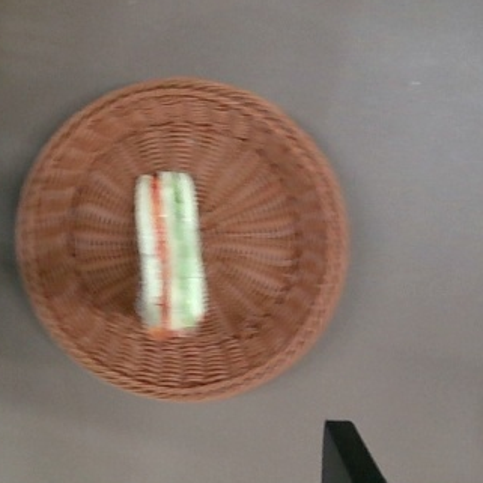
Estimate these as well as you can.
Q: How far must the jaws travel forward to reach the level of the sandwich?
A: About 12.9 inches.
